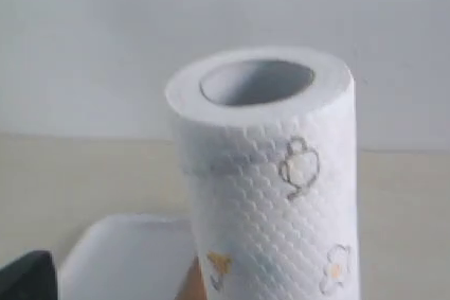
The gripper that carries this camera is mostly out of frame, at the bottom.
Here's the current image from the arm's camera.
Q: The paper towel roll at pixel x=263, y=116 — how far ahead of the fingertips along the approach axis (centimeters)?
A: 9.2cm
